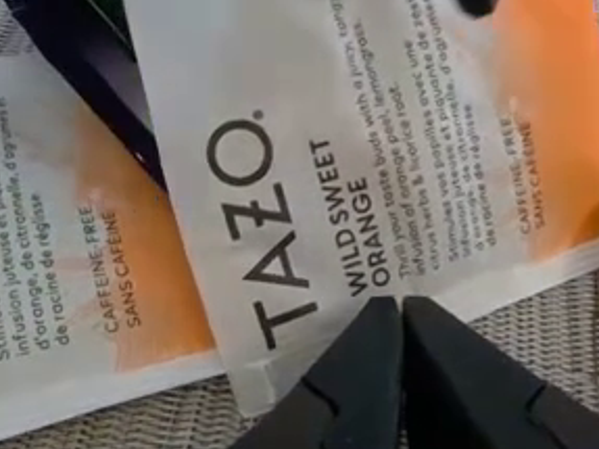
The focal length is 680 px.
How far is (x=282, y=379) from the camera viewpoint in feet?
0.289

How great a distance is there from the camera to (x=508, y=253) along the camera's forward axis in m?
0.097

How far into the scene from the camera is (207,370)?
0.088m

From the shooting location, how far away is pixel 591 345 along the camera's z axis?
97 millimetres

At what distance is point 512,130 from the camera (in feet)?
0.320

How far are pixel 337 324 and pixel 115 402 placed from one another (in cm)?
3.0

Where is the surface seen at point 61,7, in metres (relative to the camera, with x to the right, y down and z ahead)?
(-0.035, -0.032, 0.098)

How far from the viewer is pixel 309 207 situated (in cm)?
9.1

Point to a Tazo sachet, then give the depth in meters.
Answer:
(370, 143), 0.092 meters

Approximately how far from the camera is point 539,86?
9.9 centimetres

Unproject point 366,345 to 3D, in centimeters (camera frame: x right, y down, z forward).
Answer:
(0.8, 1.5, 8.6)

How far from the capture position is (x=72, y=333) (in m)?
0.088

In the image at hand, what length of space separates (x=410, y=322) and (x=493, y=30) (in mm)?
44

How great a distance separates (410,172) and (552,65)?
2.8 centimetres

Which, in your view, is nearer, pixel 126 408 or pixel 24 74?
pixel 126 408

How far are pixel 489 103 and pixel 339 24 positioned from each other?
25 mm
